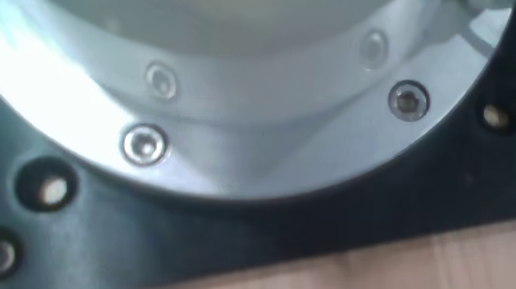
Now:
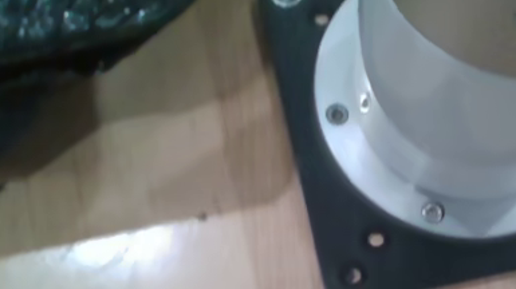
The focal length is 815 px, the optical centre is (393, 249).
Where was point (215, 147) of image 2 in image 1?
out of view
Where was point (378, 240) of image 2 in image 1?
[57, 190]
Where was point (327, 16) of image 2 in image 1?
out of view
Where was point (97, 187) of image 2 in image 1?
out of view
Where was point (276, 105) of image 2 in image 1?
out of view
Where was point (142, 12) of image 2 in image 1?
out of view
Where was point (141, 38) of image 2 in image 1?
out of view
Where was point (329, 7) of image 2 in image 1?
out of view
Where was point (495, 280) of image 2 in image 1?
[278, 273]
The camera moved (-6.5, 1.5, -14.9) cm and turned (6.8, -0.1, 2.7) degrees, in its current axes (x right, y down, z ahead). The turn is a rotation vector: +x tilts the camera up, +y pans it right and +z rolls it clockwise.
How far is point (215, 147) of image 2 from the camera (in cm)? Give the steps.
Same point in image 1: out of view, so can't triangulate
Depth ≈ 32.5 cm
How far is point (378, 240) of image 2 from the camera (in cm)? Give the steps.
Same point in image 1: (57, 190)
Lens distortion: small
With the camera's turn undone = (57, 190) rotated by (-6.8, 0.1, -2.7) degrees = (59, 303)
Shift in x = 59 − 378 = -319 px
Pixels from centre = 59 − 393 = -334 px
Depth = (focal length × move right − pixels from centre × move ahead) / shift = (815 × (-6.5) − (-334) × (-14.9)) / (-319) = (-5297.5 − 4976.6) / (-319) = -10274.1 / (-319) = 32.2 cm
